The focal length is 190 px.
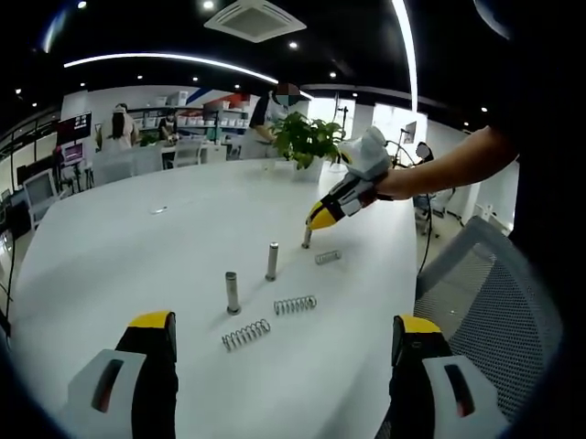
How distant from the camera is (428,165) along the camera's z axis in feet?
0.852

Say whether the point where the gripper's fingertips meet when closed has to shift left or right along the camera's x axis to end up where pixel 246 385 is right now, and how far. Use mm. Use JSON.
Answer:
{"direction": "left", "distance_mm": 42}

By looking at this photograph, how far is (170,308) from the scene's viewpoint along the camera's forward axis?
18.8cm

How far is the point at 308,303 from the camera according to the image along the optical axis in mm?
234

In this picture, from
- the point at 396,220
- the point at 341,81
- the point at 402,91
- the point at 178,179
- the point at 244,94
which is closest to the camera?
the point at 396,220

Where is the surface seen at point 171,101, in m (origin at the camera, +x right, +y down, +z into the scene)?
(-2.971, -3.161, 3.434)

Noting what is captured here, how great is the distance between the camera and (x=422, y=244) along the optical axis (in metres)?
2.253

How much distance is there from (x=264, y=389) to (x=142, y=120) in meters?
5.366

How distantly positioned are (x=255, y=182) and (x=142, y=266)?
0.598 meters

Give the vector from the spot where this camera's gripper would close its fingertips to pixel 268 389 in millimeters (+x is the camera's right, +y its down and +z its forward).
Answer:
(-22, 86, 12)

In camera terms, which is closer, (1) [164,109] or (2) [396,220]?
(2) [396,220]

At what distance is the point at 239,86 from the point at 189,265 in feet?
19.160

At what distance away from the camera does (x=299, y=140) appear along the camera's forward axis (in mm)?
814

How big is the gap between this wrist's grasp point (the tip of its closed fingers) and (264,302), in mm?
123

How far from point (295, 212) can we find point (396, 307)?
0.349 m

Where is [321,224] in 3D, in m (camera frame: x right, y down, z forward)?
(0.053, -0.005, 0.320)

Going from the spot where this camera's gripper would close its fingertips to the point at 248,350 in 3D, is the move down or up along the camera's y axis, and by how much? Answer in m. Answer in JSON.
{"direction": "down", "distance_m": 0.065}

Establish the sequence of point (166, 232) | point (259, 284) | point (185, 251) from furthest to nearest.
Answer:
point (166, 232) → point (185, 251) → point (259, 284)

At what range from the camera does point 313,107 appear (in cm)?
509.9

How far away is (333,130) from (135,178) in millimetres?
1012

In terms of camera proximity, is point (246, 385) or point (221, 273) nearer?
point (246, 385)

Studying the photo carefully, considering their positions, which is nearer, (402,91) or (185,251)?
(185,251)

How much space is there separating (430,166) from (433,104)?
521.6cm

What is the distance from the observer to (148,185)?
63.4cm

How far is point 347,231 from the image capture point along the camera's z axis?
0.444m

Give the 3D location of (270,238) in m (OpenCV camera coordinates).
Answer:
(-0.037, 0.021, 0.375)

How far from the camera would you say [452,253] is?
254mm
